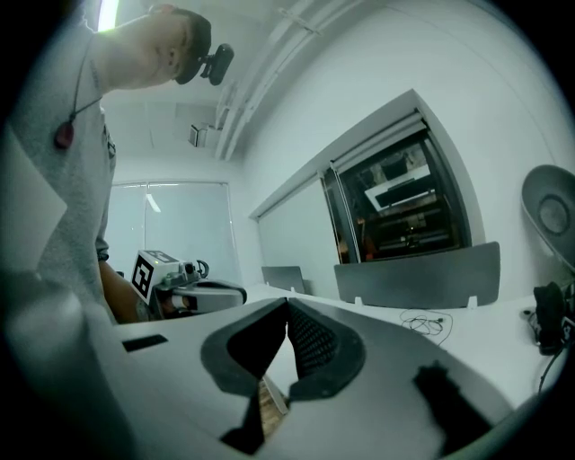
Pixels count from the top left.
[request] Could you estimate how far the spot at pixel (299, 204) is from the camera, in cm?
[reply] 130.8 cm
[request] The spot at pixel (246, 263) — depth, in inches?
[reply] 73.0 in
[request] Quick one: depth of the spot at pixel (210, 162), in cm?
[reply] 185.7 cm
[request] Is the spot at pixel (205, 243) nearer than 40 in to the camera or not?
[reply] no
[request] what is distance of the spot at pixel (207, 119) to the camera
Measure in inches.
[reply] 71.9 in
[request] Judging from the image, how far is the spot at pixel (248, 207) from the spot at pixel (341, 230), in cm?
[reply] 144.2 cm
